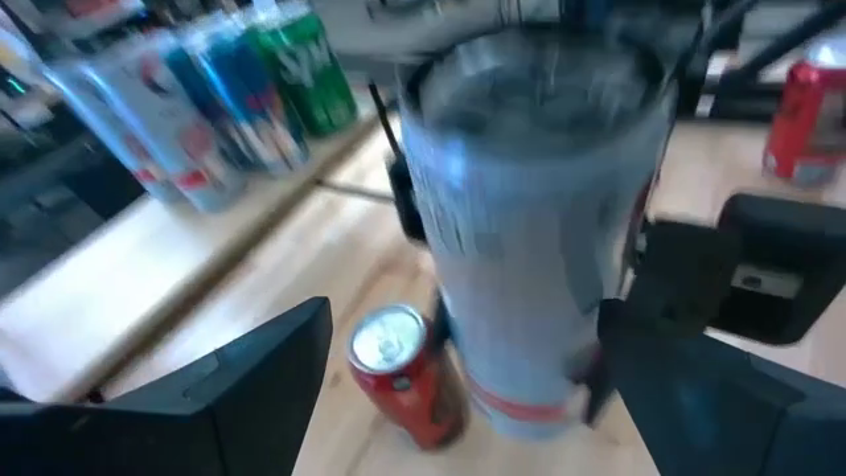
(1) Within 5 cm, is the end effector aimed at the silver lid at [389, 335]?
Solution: no
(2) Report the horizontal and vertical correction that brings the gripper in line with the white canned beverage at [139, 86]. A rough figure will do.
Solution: 25 cm left and 6 cm up
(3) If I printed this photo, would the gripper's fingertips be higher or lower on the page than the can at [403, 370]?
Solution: higher
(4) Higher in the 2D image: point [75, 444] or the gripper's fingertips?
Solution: the gripper's fingertips
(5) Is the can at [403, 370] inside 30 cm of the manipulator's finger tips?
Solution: yes
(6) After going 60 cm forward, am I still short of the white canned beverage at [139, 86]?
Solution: no
